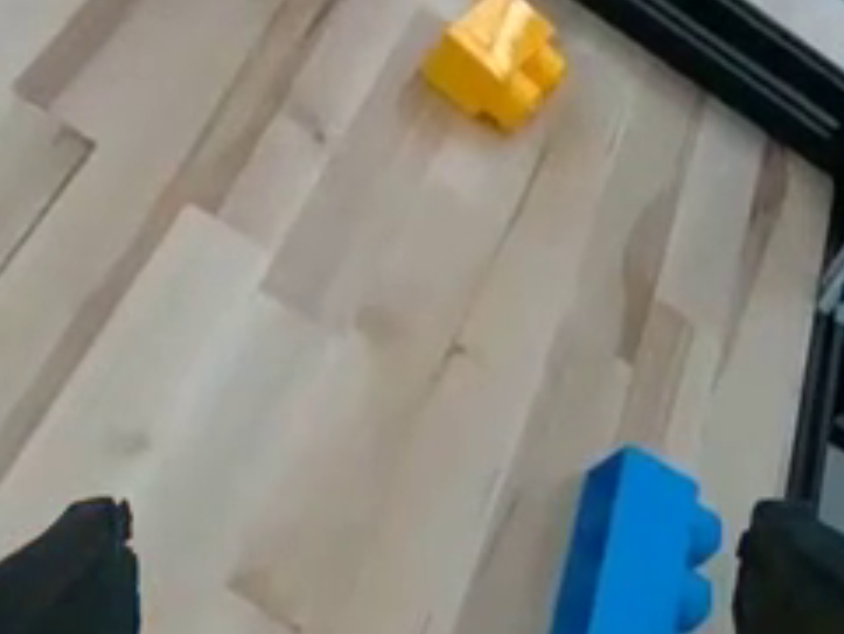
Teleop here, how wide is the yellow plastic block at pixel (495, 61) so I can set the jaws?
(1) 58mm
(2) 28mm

(1) 58mm

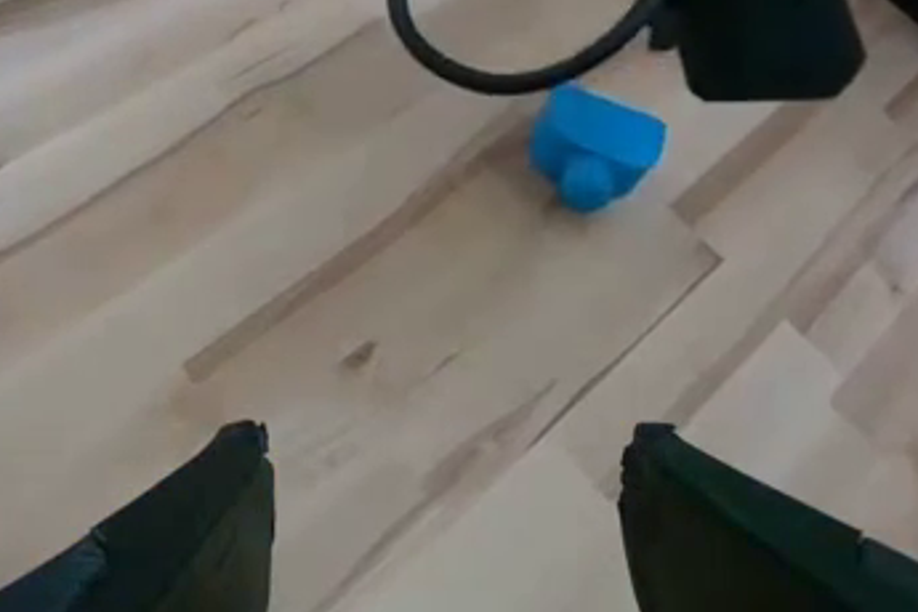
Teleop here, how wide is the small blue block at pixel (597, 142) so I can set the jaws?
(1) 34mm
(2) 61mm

(2) 61mm

